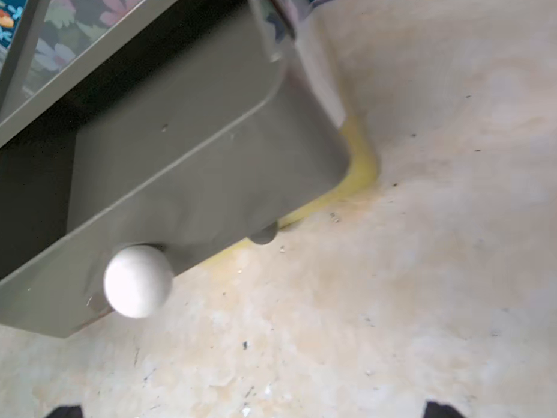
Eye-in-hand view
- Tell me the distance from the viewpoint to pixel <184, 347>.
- 0.364 meters
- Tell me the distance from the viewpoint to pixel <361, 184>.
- 0.326 meters
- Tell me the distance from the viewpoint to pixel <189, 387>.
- 0.345 meters
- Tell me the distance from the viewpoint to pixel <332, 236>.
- 0.335 meters
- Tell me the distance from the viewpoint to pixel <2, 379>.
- 0.496 meters
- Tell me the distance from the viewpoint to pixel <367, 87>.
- 0.384 meters
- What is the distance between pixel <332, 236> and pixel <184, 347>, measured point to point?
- 0.164 meters
